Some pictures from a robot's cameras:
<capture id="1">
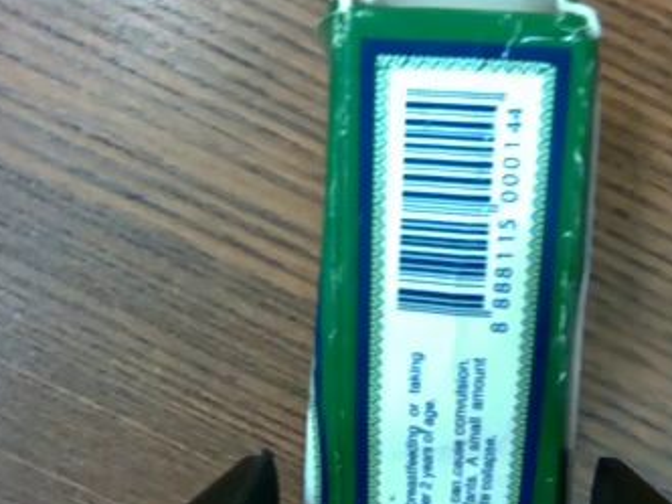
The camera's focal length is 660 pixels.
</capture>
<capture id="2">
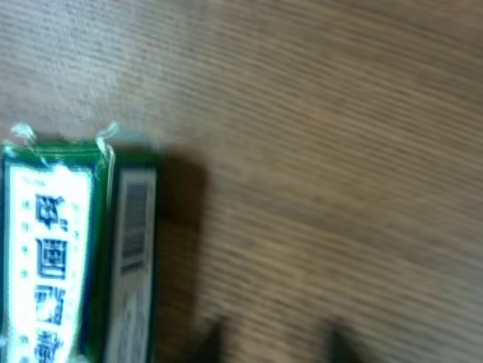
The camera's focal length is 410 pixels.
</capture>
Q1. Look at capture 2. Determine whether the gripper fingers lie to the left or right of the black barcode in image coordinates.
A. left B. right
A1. B

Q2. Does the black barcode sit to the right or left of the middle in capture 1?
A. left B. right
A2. B

